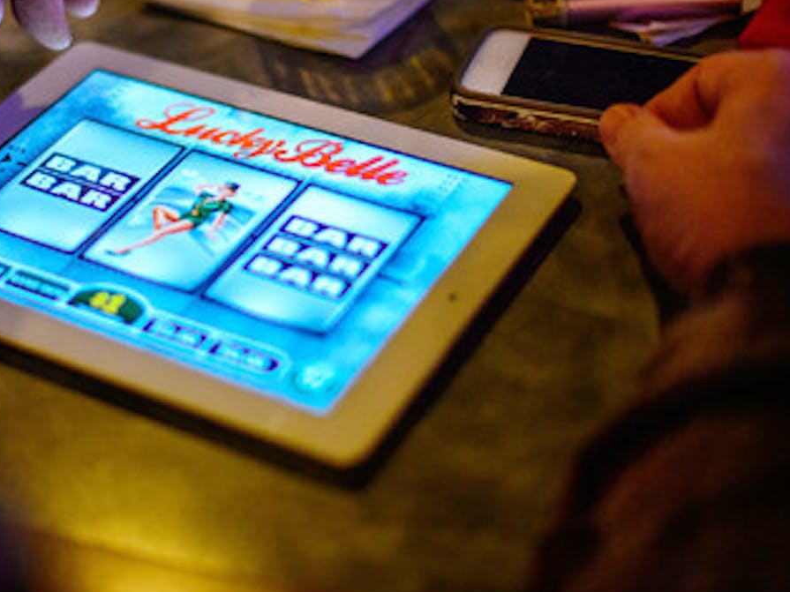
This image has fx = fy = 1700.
Prompt: Tell which is farther away: the white tablet at <209, 245> or the white napkin at <312, 22>.
Response: Farther: the white napkin

